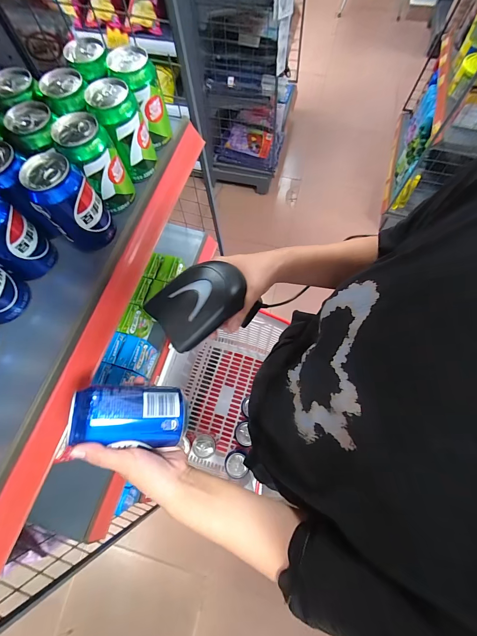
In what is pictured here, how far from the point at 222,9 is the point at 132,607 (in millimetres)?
2331

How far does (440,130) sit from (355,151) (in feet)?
2.805

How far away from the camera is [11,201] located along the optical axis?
0.357 meters

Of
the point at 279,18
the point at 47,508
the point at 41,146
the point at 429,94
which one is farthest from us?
the point at 429,94

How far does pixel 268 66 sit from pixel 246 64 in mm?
103

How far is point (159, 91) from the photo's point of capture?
1.354ft

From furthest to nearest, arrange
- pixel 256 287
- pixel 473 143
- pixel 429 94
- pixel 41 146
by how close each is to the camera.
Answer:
1. pixel 429 94
2. pixel 473 143
3. pixel 41 146
4. pixel 256 287

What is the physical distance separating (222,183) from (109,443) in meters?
1.771

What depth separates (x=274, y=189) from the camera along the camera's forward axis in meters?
1.858

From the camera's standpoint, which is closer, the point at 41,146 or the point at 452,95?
the point at 41,146

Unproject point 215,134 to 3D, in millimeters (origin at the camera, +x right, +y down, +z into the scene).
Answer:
(-118, -951, 1525)

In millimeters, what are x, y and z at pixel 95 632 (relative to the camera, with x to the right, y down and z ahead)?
(-546, 1204, 1125)

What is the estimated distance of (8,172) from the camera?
33.6cm

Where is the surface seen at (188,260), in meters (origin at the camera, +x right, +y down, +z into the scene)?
(-0.139, -0.160, 0.816)

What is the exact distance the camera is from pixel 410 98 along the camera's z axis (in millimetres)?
1784

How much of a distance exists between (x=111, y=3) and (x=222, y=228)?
1070 mm

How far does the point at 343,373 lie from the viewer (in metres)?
0.267

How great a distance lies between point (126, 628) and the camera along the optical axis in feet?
3.756

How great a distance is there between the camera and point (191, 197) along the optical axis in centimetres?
72.2

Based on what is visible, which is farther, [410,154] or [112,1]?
[410,154]

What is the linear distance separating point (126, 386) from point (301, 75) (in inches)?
106.45

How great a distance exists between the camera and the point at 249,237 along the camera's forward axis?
1.903 meters

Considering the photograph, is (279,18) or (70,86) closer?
(70,86)
